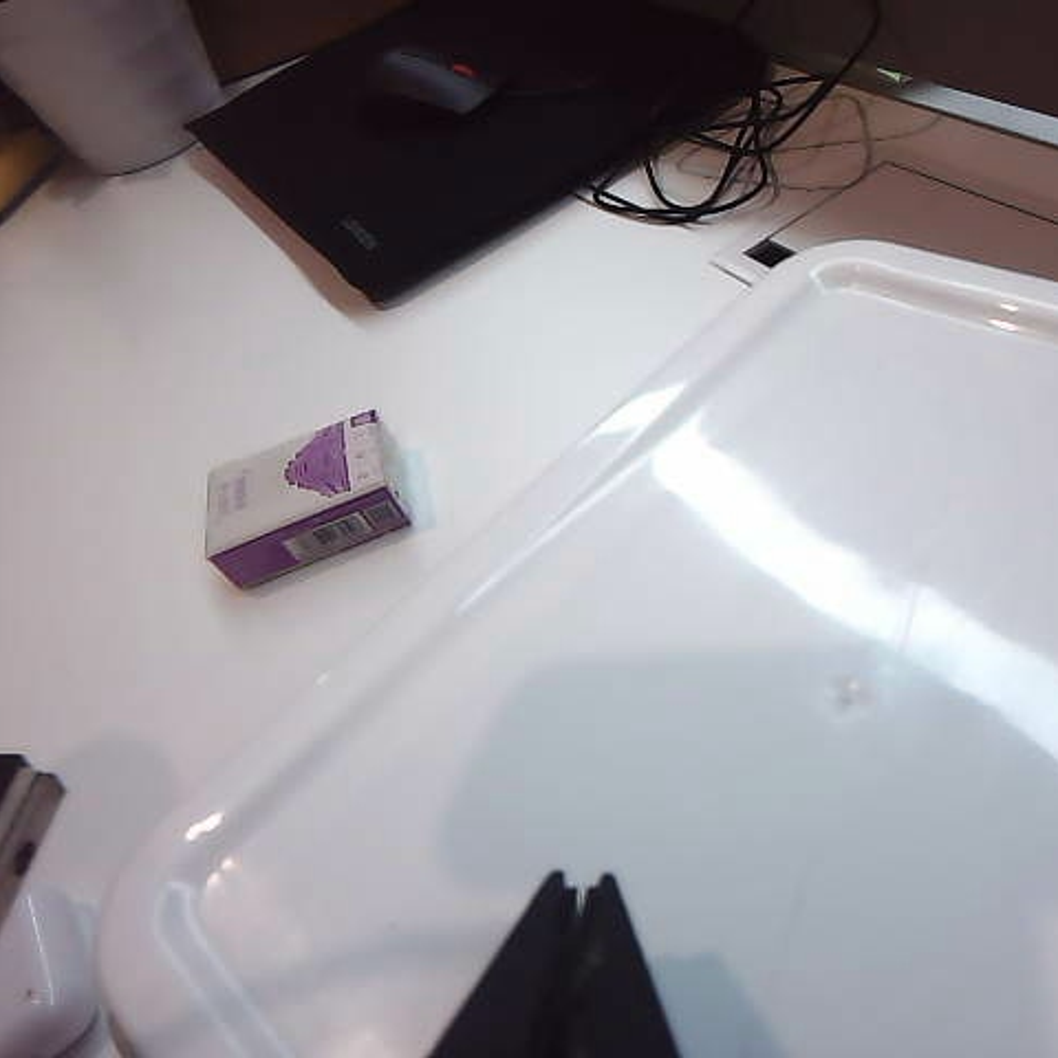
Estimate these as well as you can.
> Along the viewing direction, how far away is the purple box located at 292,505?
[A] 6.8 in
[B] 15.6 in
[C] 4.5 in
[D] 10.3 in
B
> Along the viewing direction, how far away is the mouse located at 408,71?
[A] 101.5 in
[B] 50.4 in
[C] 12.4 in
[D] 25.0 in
D
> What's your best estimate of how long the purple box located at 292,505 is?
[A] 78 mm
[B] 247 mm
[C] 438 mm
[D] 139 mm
A
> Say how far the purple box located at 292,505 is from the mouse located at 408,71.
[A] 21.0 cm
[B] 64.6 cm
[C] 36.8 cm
C
